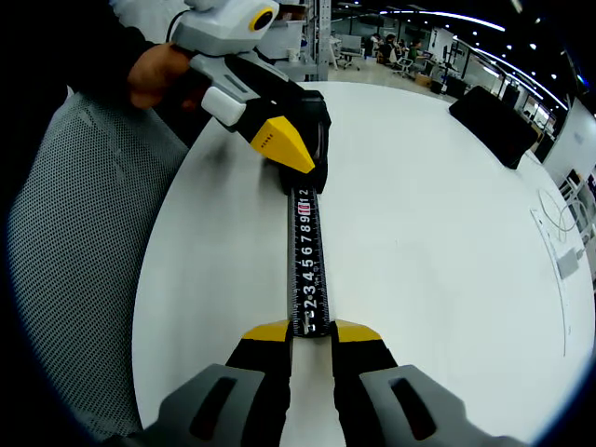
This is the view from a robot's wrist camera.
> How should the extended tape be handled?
Grip the end gently and keep it straight.
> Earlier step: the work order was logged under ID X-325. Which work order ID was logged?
X-325
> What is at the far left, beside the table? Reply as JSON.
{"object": "grey mesh chair"}
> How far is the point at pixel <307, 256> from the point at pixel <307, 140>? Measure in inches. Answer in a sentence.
The point at pixel <307, 256> and the point at pixel <307, 140> are 3.6 inches apart.
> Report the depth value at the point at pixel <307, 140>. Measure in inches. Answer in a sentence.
The point at pixel <307, 140> appears at a camera distance of 5.7 inches.
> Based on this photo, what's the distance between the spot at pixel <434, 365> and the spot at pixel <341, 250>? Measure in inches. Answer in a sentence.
The estimated distance from the spot at pixel <341, 250> to the spot at pixel <434, 365> is 4.9 inches.
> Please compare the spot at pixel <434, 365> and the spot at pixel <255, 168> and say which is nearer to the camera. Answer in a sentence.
In the comparison between the spot at pixel <434, 365> and the spot at pixel <255, 168>, the closer to the camera is the spot at pixel <434, 365>.
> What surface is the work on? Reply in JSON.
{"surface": "white table"}
